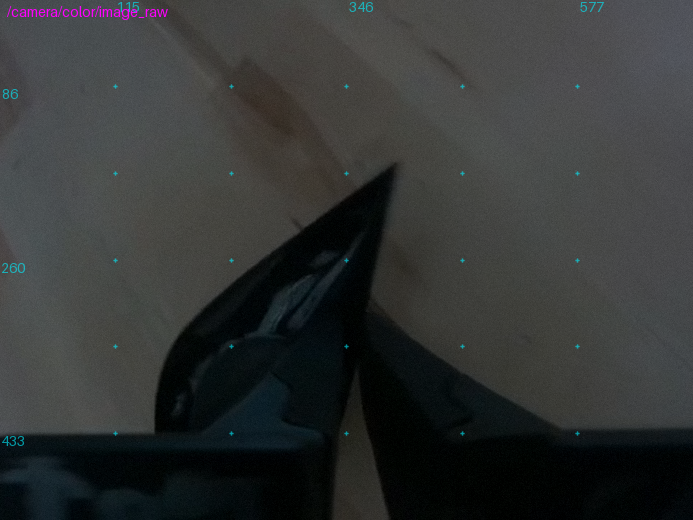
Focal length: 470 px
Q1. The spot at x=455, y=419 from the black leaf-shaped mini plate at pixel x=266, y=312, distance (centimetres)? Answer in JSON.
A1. {"result_cm": 6.1}

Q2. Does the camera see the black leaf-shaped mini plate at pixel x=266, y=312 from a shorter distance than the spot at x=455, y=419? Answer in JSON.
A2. {"result": false}

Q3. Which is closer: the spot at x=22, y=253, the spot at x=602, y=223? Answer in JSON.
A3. {"result": "spot at x=602, y=223"}

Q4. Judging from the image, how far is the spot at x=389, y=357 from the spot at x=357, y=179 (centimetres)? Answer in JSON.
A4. {"result_cm": 5.4}

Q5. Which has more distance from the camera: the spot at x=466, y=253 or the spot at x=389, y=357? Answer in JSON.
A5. {"result": "spot at x=466, y=253"}

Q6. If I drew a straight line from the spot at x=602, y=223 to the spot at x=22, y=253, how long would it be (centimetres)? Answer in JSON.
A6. {"result_cm": 18.0}

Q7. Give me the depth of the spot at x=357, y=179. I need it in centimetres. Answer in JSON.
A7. {"result_cm": 12.2}

